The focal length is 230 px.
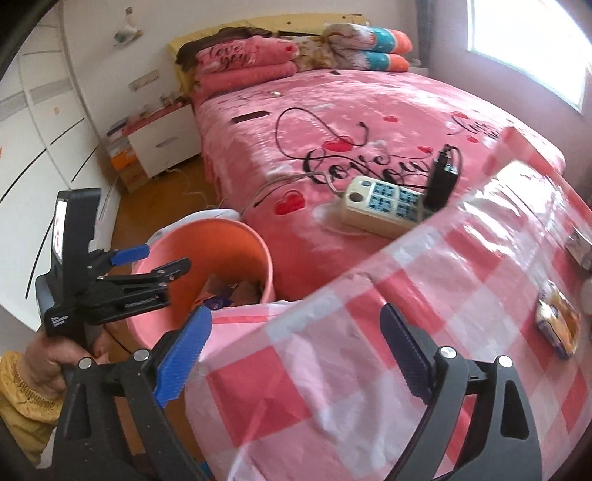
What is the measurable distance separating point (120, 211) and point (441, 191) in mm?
1822

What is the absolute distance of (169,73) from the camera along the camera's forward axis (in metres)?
1.18

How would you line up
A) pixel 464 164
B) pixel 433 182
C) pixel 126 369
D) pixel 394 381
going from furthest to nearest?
pixel 464 164 → pixel 433 182 → pixel 394 381 → pixel 126 369

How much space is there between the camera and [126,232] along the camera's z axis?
112.0 cm

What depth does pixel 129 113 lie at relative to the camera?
1221mm

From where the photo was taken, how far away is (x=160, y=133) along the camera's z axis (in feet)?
3.95

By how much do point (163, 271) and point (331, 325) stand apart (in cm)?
15.4

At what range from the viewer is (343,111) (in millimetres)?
660

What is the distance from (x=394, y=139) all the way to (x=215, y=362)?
588mm

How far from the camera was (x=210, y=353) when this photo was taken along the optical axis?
14.3cm

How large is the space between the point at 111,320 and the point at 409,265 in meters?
0.23

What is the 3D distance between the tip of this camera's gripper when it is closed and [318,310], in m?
0.03

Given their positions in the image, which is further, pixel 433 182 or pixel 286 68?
pixel 286 68

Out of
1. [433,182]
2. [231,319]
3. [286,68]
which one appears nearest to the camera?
[231,319]

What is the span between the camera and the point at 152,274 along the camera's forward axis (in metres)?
0.17

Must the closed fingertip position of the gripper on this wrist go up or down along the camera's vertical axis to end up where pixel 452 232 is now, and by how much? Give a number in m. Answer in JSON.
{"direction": "up", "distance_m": 0.048}

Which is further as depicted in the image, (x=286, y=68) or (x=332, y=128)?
(x=286, y=68)

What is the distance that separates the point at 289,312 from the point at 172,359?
0.10 metres

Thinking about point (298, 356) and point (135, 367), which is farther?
point (298, 356)

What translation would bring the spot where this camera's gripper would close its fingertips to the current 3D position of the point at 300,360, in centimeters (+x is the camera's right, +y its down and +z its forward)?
(0.0, 3.7, 0.2)

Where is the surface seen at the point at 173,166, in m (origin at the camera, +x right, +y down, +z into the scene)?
(-0.940, -0.595, 1.468)

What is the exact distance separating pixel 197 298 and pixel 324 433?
0.34 meters

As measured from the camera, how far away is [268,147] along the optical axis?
0.51 metres

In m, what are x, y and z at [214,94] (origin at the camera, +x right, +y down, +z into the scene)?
(-0.512, -0.926, 1.111)

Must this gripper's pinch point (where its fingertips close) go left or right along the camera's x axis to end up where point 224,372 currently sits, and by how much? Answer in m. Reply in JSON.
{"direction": "left", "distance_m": 0.050}

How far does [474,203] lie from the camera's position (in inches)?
7.46

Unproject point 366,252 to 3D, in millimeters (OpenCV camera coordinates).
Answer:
(88, 10, 285)
